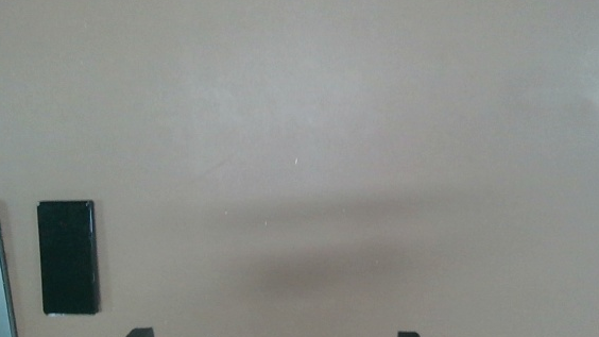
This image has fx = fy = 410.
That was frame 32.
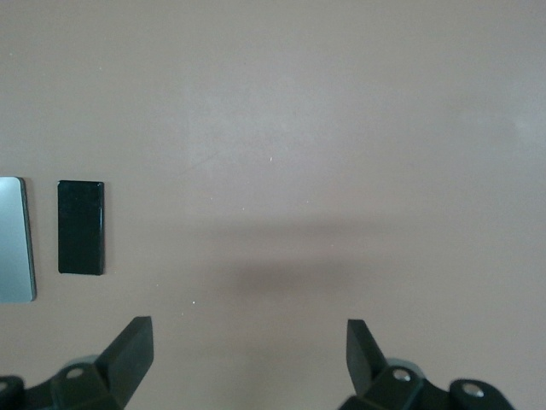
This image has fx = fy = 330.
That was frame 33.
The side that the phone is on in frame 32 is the left.
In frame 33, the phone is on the left.
